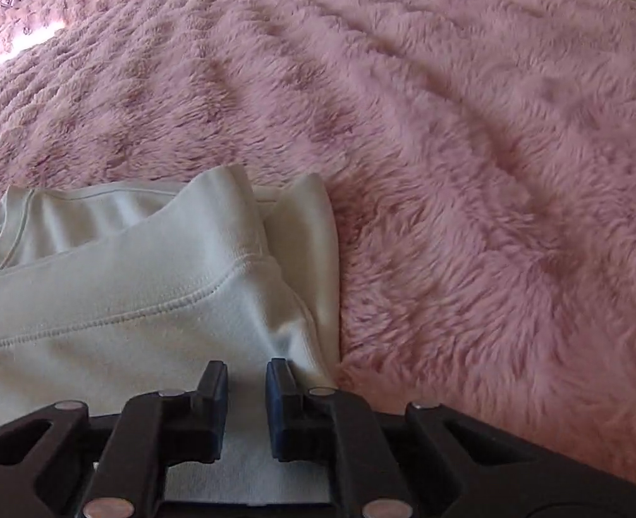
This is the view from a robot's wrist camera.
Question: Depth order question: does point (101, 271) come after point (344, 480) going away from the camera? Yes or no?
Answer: yes

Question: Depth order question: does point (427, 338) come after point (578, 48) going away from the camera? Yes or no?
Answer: no

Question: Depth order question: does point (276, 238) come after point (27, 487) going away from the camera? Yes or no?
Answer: yes

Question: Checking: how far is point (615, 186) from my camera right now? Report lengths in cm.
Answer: 15.0

